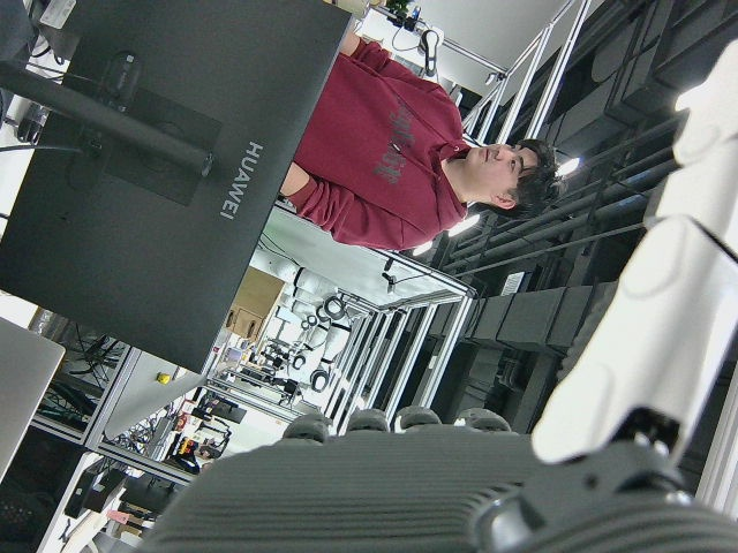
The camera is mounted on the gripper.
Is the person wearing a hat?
No, they aren't.

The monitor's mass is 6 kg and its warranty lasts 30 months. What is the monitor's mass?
6 kg

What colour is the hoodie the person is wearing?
The hoodie is dark red.

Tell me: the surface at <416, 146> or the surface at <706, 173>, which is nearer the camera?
surface at <706, 173>

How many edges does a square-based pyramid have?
Eight edges

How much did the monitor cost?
I can't tell the monitor's price from a photo.

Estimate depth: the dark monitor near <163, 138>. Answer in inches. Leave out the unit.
24.9

